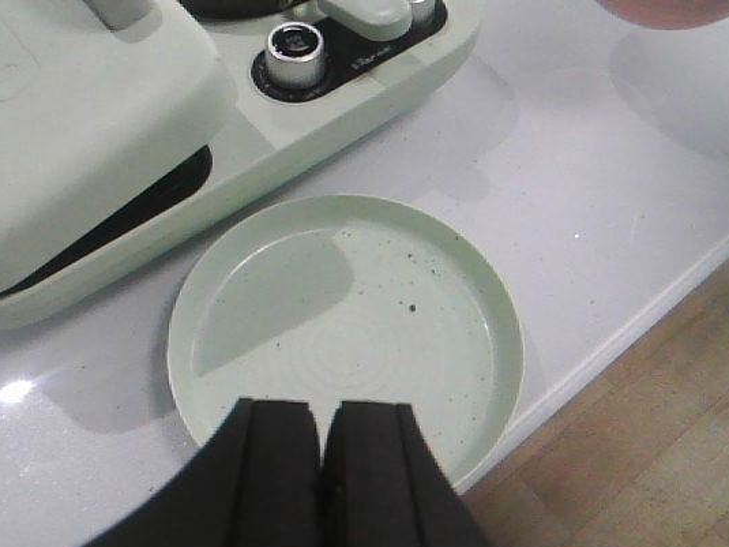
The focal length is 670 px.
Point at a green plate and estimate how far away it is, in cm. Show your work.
Position in the image: (331, 299)
Endpoints: (176, 302), (522, 358)
Size in the image = √((522 - 176)² + (358 - 302)²) = 351 px
Real size ≈ 18.4 cm
Distance from the camera = focal length · real size / size in the image = 670 · 18.4 / 351 = 35.1 cm
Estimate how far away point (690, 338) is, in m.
1.220
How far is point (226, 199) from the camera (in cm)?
36.3
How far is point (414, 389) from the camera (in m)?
0.351
